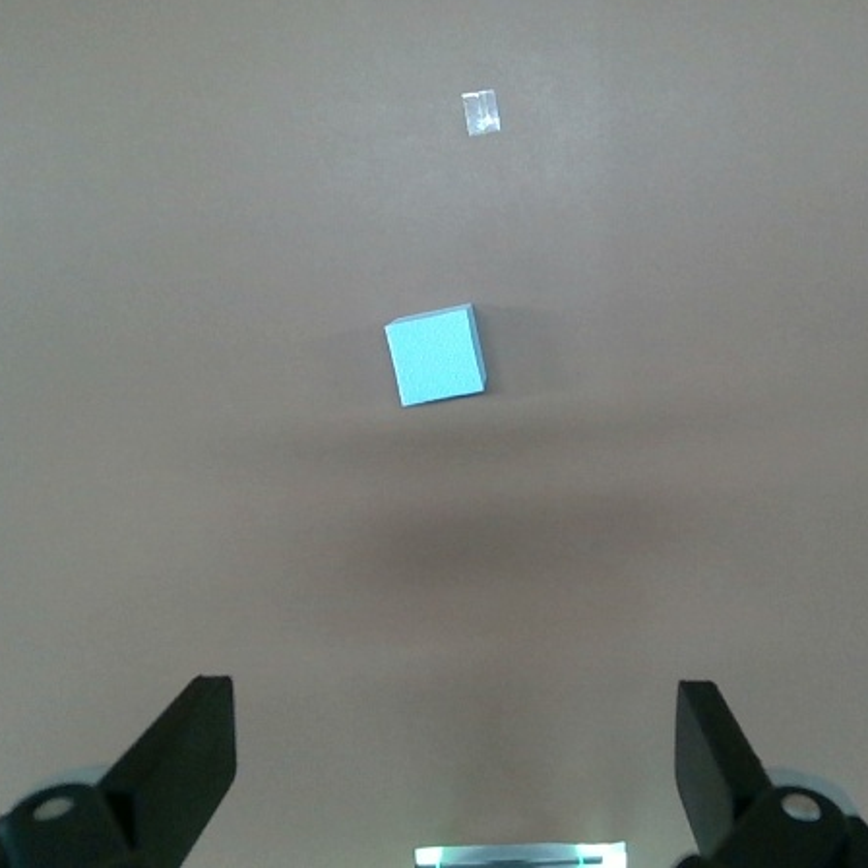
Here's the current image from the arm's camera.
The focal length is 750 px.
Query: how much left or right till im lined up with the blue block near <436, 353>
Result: left by 41 mm
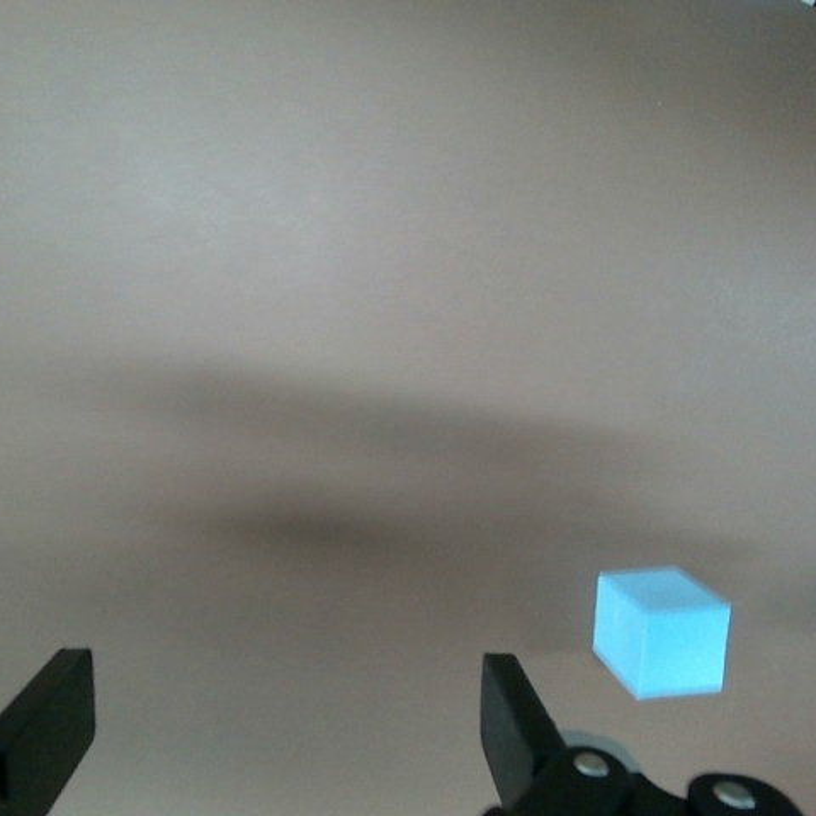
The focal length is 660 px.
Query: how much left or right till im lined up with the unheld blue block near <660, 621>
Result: right by 207 mm
